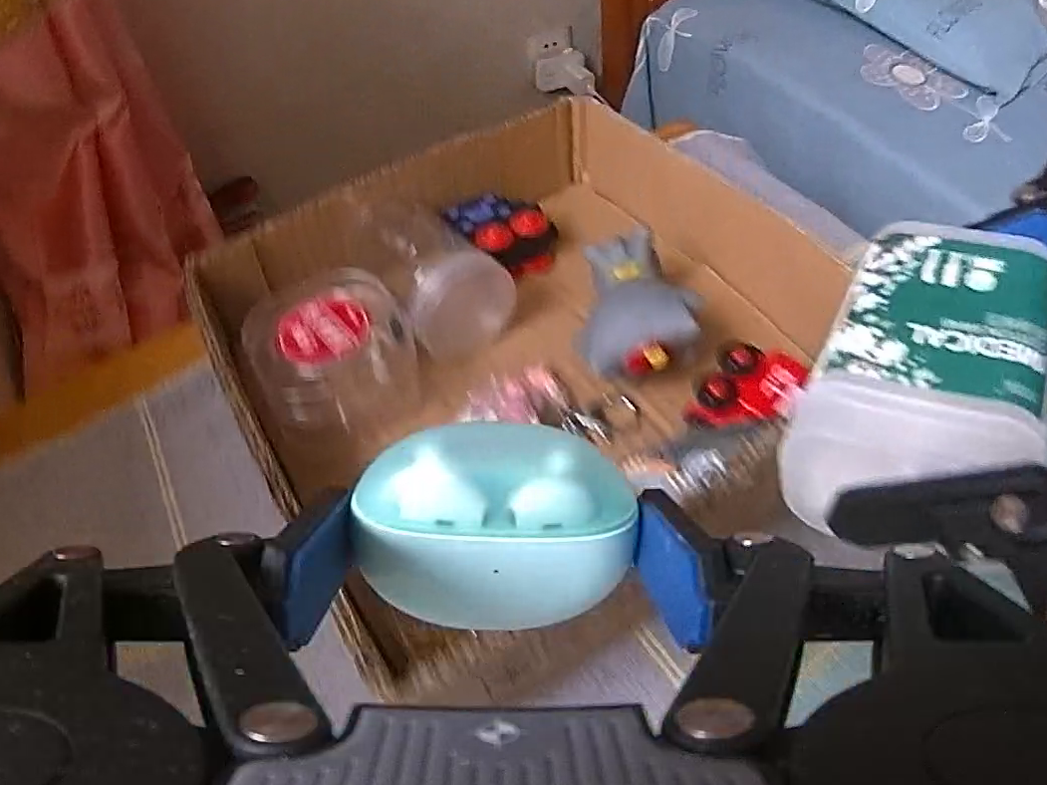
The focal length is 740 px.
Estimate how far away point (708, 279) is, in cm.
38.4
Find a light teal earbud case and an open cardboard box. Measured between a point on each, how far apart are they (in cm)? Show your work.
Light teal earbud case: pixel (493, 523), depth ~ 13.0 cm
Open cardboard box: pixel (576, 137), depth ~ 44.6 cm
Offset across the image ~ 16.0 cm
Depth offset = 44.6 - 13.0 = 31.6 cm
Distance = sqrt(offset across the image**2 + depth offset**2) = sqrt(16.0**2 + 31.6**2) = 35.4 cm
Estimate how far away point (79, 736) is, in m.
0.051
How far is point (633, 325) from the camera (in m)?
0.313
